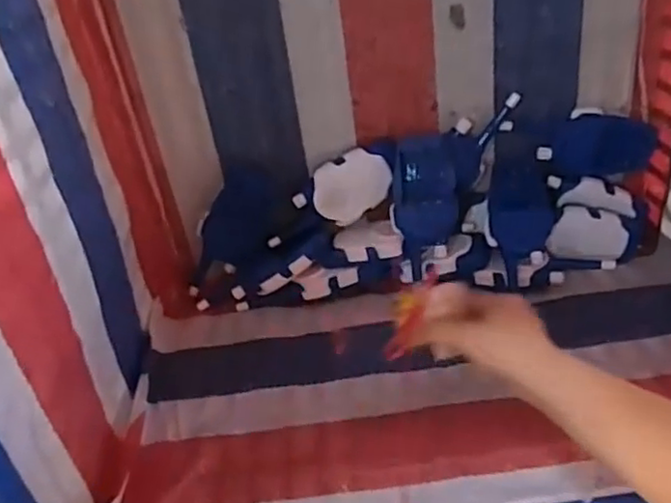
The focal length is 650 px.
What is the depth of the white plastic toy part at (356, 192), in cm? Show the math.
Opposite edges: (315, 209), (387, 162)
True span ≈ 9.4 cm
Span in the image = √((387 - 315)² + (209 - 162)²) = 86 px
Depth = focal length × true span / span in the image = 650 × 9.4 / 86 = 71.0 cm
